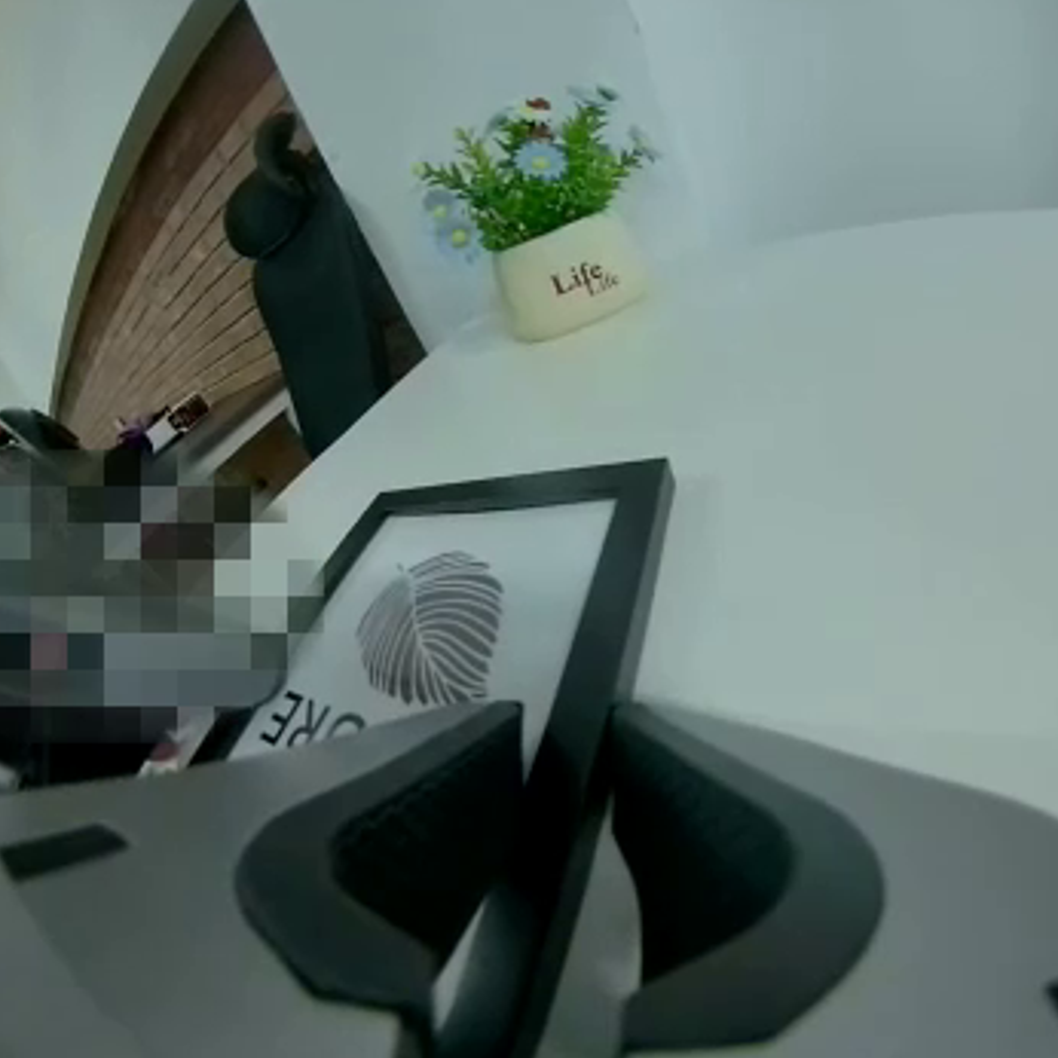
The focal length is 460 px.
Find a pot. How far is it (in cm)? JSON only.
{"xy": [576, 279], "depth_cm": 33.5}
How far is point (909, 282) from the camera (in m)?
0.235
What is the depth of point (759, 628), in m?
0.120
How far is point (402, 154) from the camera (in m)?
0.437
